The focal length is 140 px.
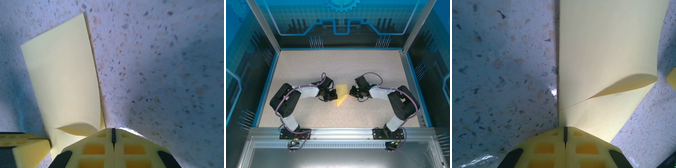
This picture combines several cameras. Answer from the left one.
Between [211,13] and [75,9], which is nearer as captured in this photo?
[211,13]

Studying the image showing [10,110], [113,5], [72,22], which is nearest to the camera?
[113,5]

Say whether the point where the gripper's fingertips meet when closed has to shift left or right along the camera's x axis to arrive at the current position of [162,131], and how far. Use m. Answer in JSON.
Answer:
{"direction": "right", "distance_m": 0.031}

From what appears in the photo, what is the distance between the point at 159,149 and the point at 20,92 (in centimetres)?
19.3

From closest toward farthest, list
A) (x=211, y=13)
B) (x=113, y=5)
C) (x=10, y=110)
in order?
(x=211, y=13) → (x=113, y=5) → (x=10, y=110)

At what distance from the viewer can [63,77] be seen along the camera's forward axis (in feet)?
0.43

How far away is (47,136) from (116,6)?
0.16m

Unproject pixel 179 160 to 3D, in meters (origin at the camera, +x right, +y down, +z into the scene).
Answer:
(0.043, 0.048, 0.086)

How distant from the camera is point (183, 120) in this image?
0.08 m

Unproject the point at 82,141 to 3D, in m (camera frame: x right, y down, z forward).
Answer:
(-0.016, 0.029, 0.071)

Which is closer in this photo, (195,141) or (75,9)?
(195,141)

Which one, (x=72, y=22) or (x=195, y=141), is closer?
(x=195, y=141)

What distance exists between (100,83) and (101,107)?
2.0cm

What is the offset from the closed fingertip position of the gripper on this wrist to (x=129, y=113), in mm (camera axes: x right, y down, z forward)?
(11, -14, 7)

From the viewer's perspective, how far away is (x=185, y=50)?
0.242ft

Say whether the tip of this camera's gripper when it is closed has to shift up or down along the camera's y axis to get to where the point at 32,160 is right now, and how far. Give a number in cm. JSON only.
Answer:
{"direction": "down", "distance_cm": 4.2}

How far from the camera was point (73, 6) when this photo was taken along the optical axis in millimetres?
110

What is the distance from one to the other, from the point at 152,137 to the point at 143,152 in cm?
2.8

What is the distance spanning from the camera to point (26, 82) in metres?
0.17

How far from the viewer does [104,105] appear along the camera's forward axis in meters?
0.11

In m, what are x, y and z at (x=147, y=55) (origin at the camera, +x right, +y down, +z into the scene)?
(0.022, -0.018, 0.085)

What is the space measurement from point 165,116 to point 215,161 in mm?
34

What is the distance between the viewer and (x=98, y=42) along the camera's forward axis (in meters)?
0.10

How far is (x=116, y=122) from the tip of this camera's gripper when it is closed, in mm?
15

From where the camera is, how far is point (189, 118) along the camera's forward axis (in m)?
0.08

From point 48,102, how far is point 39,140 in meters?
0.04

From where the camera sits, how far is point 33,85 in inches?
6.47
